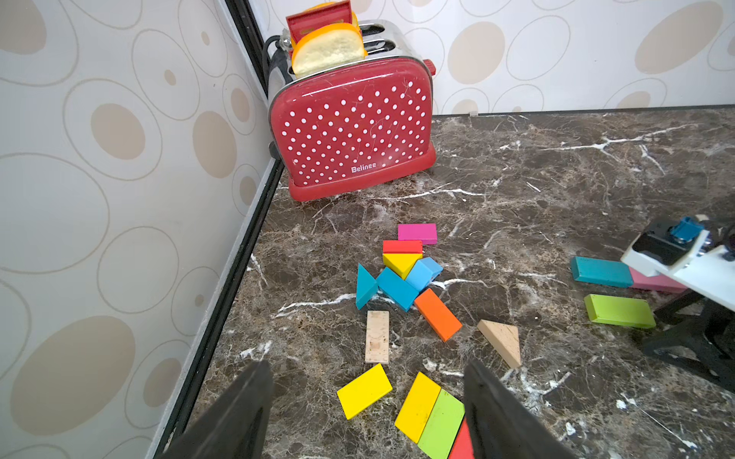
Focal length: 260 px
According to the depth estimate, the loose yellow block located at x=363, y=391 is 30.0 centimetres from the camera.
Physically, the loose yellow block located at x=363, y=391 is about 6.0 centimetres in length.
